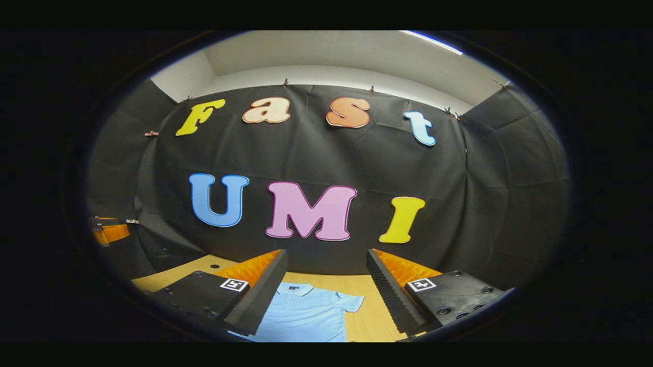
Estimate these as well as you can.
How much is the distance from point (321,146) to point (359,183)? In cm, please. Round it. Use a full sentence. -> From point (321,146) to point (359,183) it is 25 cm.
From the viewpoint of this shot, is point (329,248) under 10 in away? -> no
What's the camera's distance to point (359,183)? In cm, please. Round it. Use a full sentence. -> In this image, the depth of point (359,183) is roughly 67 cm.
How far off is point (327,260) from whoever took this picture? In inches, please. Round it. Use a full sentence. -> From the lens, point (327,260) is about 28 in away.
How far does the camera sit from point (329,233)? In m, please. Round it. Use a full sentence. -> Point (329,233) appears at a camera distance of 0.69 m.
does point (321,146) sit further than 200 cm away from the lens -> no
